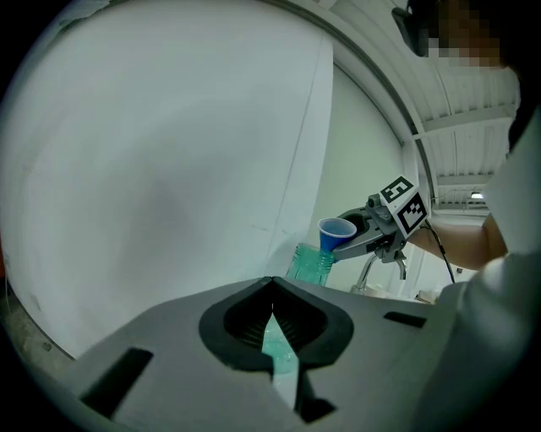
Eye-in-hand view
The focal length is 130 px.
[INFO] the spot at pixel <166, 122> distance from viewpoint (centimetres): 19.0
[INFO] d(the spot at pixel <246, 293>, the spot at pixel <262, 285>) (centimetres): 1.9
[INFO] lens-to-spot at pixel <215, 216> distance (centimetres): 24.2
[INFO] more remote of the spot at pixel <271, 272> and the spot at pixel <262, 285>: spot at pixel <271, 272>
